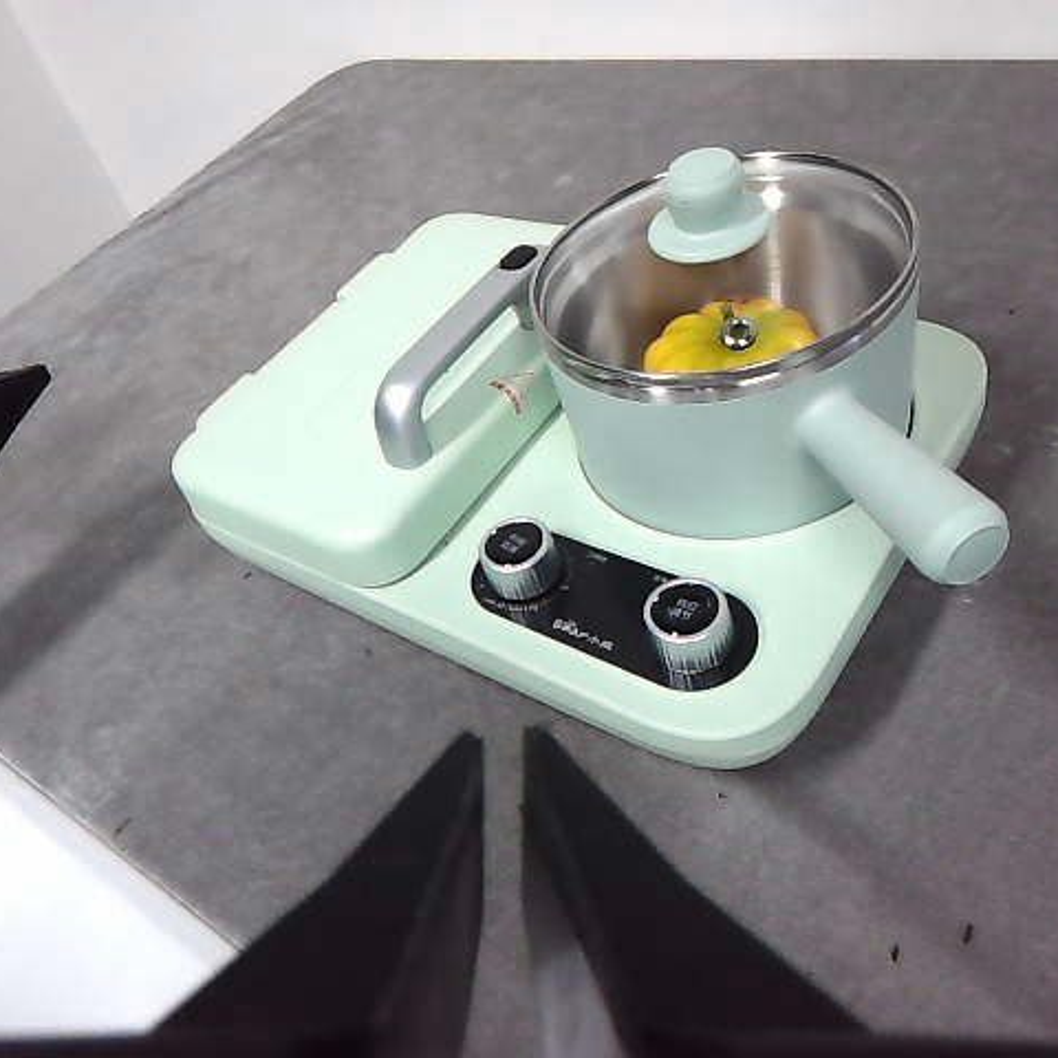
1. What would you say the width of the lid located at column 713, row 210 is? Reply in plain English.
The real width of the lid located at column 713, row 210 is roughly 10.0cm.
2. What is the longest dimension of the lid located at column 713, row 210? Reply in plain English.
The longest side of the lid located at column 713, row 210 is approximately 15.6cm.
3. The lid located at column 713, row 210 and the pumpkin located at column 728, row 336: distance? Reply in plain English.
The lid located at column 713, row 210 and the pumpkin located at column 728, row 336 are 5.3cm apart.
